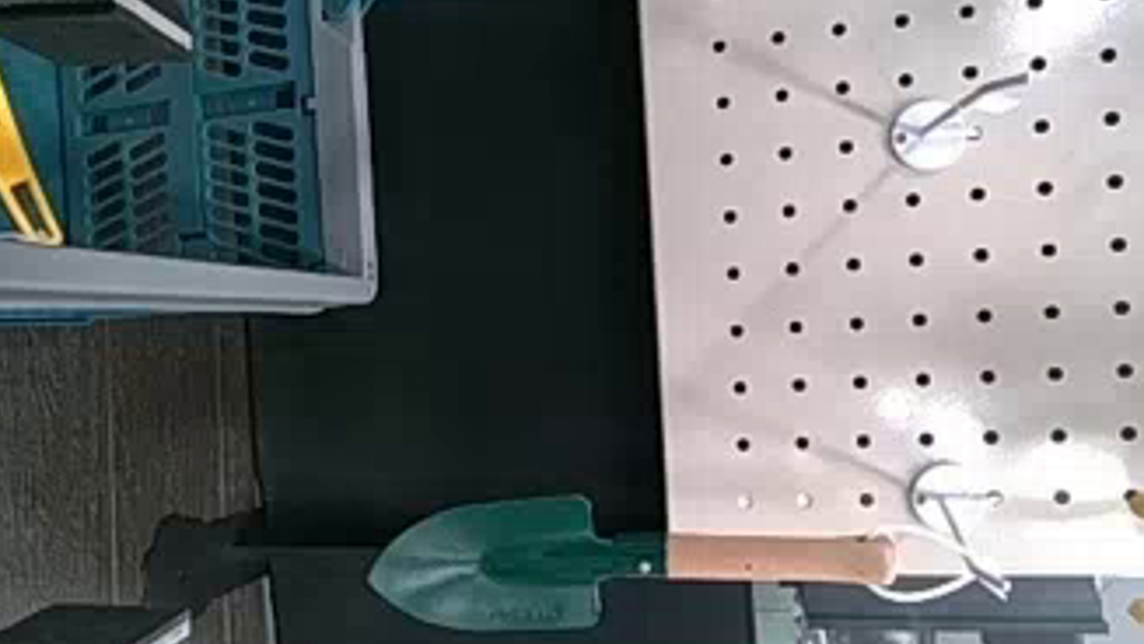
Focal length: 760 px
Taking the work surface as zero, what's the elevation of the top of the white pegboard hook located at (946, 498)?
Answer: 0.036 metres
